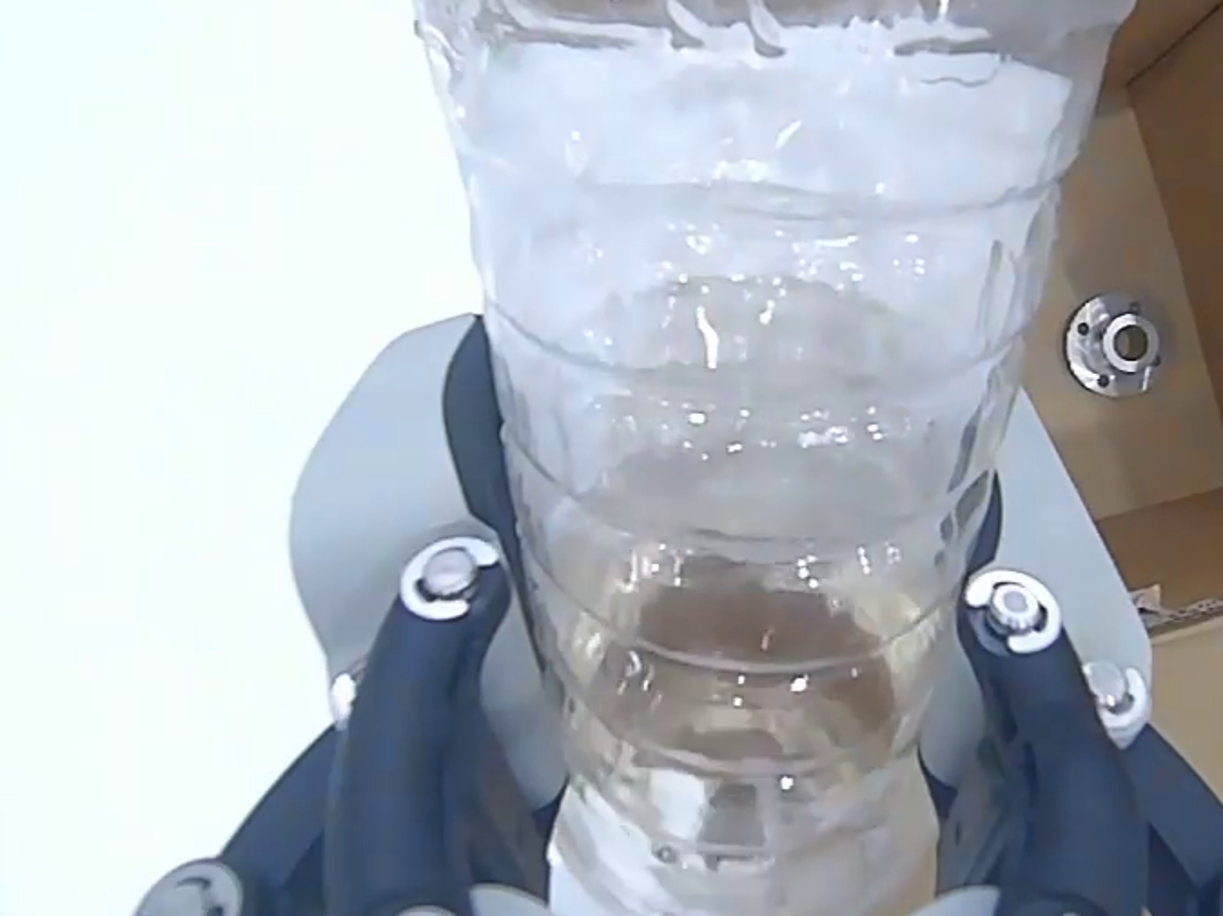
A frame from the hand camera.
- Ignore everything else; how wide is the round metal flange at [1116, 347]?
(A) 2.3 in
(B) 3.7 in
- A
- What's the z-distance of the round metal flange at [1116, 347] from the camera?
(A) 71.4 in
(B) 139.9 in
(C) 18.6 in
(D) 36.4 in
- C
